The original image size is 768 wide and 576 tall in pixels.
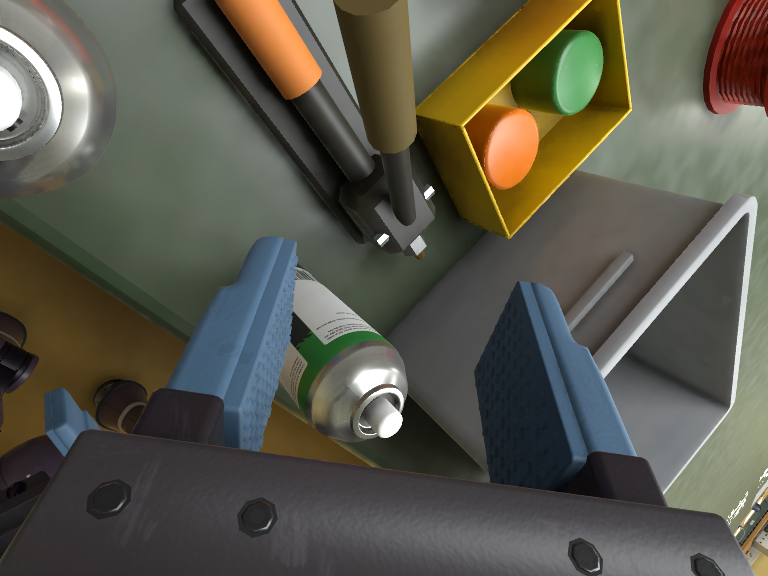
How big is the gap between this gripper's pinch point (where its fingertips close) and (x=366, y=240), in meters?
0.243

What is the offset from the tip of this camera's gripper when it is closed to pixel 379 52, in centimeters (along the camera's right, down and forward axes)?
(-0.5, -9.3, 3.8)

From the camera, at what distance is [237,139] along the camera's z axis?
29.4 cm

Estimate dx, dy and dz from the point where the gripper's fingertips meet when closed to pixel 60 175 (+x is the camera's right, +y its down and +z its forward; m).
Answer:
(-0.098, -0.040, 0.005)

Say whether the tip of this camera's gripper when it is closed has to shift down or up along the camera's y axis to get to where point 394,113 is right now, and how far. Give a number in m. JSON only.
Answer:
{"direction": "up", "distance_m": 0.084}

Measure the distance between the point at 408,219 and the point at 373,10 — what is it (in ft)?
0.562

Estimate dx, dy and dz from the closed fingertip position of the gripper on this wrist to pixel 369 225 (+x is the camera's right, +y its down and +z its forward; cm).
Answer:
(-1.3, -5.0, 18.7)

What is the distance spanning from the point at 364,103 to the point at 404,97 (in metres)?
0.017

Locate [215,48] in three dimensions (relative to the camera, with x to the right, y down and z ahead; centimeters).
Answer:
(-9.4, -13.3, 25.6)

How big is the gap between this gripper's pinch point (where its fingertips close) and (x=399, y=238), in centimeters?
20.2

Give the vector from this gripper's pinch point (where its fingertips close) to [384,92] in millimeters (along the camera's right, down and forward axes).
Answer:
(-3, -87, 58)

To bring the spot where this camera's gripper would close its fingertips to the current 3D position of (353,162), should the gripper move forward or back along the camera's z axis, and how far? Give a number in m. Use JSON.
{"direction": "forward", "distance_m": 0.177}

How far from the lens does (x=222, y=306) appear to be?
0.305ft

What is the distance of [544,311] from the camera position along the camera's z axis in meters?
0.112

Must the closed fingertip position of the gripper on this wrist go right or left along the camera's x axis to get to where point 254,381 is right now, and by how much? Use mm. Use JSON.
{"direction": "left", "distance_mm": 27}

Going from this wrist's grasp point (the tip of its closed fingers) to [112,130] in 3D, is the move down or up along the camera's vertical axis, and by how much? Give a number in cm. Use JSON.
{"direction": "up", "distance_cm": 5.7}

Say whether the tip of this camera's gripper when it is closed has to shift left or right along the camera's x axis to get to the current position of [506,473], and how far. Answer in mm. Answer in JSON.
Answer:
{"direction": "right", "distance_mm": 25}

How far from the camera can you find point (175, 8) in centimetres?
24.2

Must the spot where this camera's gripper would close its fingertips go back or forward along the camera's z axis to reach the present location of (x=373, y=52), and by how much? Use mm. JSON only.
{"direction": "forward", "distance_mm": 38}
